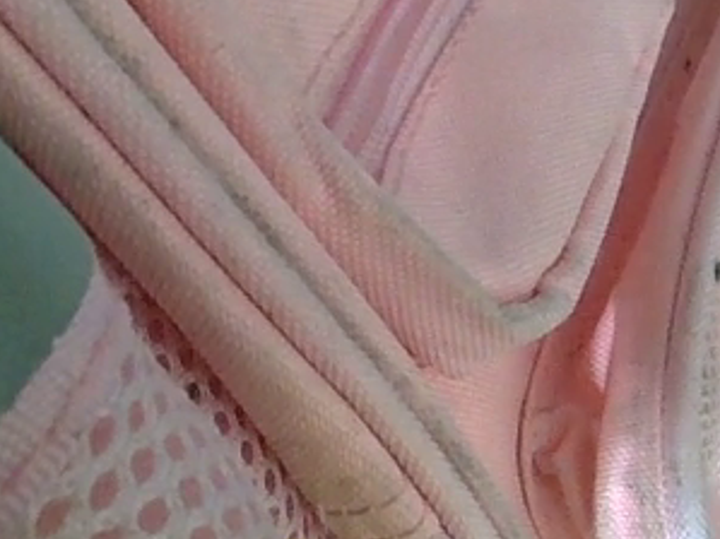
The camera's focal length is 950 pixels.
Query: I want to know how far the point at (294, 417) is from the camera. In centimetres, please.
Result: 10.1
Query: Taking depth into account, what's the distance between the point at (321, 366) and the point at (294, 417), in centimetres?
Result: 0.6
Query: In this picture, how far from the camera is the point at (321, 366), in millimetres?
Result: 102
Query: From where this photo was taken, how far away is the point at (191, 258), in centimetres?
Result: 9.0
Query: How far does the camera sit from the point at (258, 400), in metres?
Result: 0.099
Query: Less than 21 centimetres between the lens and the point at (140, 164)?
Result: yes
